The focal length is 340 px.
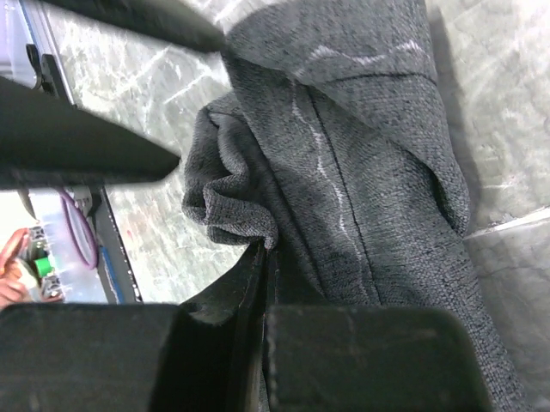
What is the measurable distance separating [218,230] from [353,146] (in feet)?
0.182

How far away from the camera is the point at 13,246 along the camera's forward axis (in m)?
0.854

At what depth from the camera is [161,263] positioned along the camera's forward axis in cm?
29.1

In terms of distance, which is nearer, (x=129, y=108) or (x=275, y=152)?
(x=275, y=152)

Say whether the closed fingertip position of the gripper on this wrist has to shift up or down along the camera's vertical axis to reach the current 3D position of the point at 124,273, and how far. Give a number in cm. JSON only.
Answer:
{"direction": "down", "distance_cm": 6.0}

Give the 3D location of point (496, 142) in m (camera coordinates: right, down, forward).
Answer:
(0.061, -0.017, 0.095)

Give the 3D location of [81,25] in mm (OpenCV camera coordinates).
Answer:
(-192, -172, 320)

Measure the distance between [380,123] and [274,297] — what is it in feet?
0.178

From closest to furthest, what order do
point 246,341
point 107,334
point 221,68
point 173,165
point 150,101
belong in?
point 107,334
point 246,341
point 173,165
point 221,68
point 150,101

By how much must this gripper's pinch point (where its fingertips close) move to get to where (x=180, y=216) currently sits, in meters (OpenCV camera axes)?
(-0.069, -0.009, 0.098)

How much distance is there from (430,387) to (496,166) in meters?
0.087

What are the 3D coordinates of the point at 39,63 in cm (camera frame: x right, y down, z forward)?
(-30.9, -18.0, 42.7)

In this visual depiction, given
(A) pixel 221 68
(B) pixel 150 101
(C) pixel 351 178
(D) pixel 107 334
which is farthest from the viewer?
(B) pixel 150 101

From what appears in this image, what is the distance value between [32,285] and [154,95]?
0.830 m

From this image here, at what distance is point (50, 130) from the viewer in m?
0.076

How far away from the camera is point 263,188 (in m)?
0.128

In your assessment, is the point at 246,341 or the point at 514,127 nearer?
the point at 246,341

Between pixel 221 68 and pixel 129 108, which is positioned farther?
pixel 129 108

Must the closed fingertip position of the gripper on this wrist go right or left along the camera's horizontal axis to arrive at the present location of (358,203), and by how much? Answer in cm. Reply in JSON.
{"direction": "right", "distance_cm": 3.1}

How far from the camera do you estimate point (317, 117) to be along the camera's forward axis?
11.7 centimetres

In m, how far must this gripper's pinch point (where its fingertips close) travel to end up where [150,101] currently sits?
0.161

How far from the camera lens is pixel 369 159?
106 mm

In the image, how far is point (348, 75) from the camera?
0.298 feet

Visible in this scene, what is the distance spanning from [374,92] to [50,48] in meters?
0.478

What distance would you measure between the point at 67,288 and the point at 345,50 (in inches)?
30.13

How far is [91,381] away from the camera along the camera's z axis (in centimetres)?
2.9

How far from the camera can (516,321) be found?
100mm
